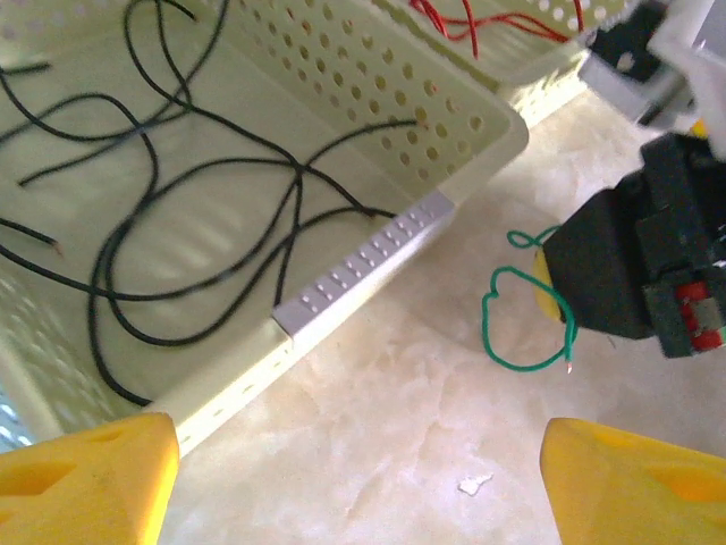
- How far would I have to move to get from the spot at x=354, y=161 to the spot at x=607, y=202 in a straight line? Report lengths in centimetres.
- 15.1 centimetres
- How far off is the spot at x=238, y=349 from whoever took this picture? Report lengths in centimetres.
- 12.8 centimetres
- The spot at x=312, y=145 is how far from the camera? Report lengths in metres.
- 0.279 metres
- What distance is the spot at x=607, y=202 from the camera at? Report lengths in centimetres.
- 17.0 centimetres
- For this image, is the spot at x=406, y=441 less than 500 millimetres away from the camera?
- Yes
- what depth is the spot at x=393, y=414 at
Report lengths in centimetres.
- 20.8 centimetres
